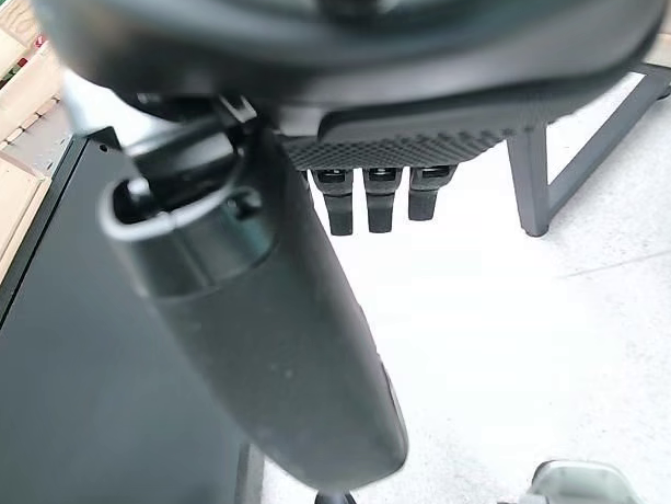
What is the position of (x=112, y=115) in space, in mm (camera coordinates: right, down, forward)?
(-34, -21, 52)

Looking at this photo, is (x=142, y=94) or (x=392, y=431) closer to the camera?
(x=142, y=94)

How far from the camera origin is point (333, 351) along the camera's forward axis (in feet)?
0.214

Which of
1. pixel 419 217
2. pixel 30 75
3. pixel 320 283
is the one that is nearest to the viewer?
pixel 320 283

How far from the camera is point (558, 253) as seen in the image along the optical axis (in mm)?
502

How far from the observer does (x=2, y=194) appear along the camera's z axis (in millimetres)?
372

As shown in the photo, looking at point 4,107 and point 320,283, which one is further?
point 4,107

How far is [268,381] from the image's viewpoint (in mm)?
62

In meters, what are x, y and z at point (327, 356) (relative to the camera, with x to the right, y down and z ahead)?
(-0.001, 0.021, 0.065)

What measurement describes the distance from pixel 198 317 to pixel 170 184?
0.022m

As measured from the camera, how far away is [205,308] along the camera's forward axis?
0.172ft

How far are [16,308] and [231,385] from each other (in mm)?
437

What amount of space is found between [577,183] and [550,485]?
503 millimetres

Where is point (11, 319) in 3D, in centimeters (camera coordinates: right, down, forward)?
(-34.2, 7.1, 34.8)

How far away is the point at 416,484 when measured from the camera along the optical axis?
1.520 feet

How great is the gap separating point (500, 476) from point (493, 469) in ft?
0.036

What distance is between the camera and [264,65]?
4.5cm

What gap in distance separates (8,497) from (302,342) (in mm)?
436

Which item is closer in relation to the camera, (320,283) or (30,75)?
(320,283)

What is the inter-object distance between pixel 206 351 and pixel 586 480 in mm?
222

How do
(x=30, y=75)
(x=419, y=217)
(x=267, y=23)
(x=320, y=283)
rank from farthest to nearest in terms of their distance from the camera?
1. (x=30, y=75)
2. (x=419, y=217)
3. (x=320, y=283)
4. (x=267, y=23)

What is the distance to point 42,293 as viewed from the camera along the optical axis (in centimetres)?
37.8

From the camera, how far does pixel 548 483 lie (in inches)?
6.87
